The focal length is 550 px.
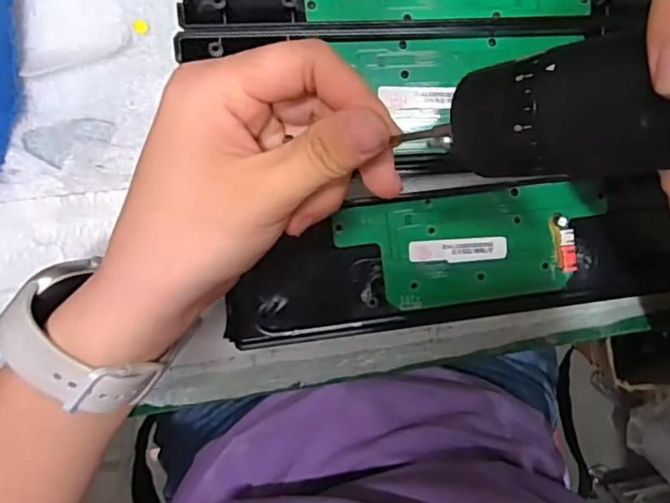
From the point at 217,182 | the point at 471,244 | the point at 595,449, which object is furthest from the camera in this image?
the point at 595,449

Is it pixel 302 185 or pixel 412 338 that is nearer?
pixel 302 185

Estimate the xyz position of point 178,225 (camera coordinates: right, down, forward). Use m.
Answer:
(-0.051, -0.009, 0.201)

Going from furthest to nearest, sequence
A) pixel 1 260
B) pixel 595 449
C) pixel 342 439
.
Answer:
pixel 595 449
pixel 342 439
pixel 1 260

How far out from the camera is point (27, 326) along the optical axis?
226 mm

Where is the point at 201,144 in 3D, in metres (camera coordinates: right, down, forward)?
(-0.043, -0.036, 0.196)

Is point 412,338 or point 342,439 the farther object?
point 342,439

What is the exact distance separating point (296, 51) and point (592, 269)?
184 mm

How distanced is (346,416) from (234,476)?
8.9 centimetres

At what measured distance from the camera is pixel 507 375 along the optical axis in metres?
0.47

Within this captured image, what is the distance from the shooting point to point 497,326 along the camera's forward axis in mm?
287

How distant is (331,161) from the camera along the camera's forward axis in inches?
7.68

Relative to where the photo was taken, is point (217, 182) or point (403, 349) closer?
point (217, 182)

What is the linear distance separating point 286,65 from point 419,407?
0.27m

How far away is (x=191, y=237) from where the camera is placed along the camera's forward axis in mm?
201

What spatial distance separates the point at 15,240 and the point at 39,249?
1.1 centimetres

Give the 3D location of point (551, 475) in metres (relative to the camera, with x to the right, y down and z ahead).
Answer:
(0.161, 0.166, 0.391)

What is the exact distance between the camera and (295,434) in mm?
386

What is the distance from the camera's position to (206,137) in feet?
0.64

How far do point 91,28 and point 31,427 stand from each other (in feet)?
0.57

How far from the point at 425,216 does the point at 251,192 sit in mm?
100

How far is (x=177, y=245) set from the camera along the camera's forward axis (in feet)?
0.66

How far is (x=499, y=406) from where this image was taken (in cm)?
41.1
